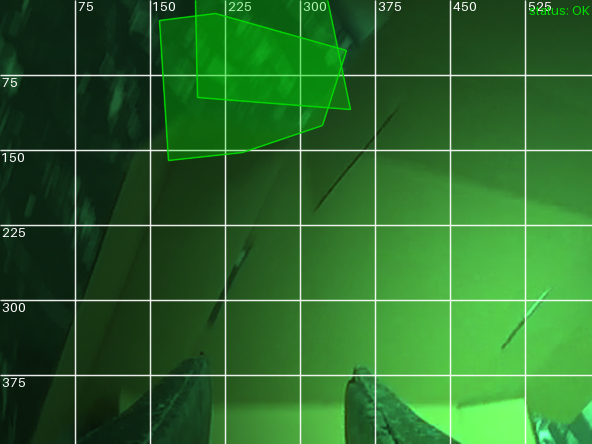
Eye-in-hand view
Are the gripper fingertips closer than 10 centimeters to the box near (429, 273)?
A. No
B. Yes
A

